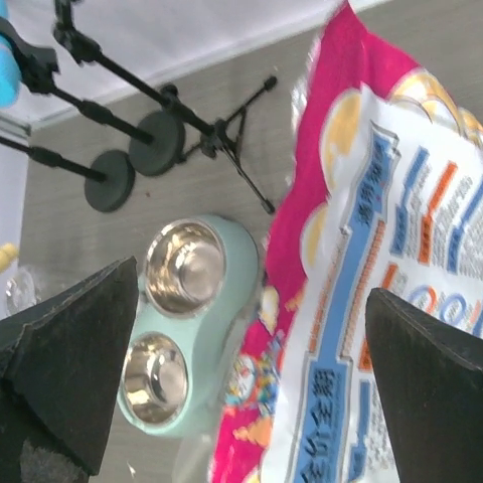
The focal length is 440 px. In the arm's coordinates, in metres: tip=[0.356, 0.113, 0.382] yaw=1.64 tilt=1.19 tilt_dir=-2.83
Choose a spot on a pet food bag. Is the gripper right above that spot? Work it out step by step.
Pet food bag: pixel (404, 213)
Where the gripper would land: (426, 331)
Gap right in the image ~ 0.029 m, ignoring height (the point only appears left of the landing spot because of the viewpoint)
Gap up in the image ~ 0.062 m
Image right, in the arm's axes = (cos(yaw), sin(yaw)) = (cos(1.64), sin(1.64)) = (-0.069, 0.998)
Image up, in the arm's axes = (-sin(yaw), cos(yaw)) = (-0.998, -0.069)
Move = gap right * image right + gap up * image up = 0.029 * (-0.069, 0.998) + 0.062 * (-0.998, -0.069) = (-0.064, 0.025) m
New position = tip + move = (0.356, 0.113) + (-0.064, 0.025) = (0.292, 0.138) m
Length of the move = sqrt((-0.064)**2 + 0.025**2) = 0.069 m
Lined up (within 0.02 m)? 0.069 >= 0.02, so no
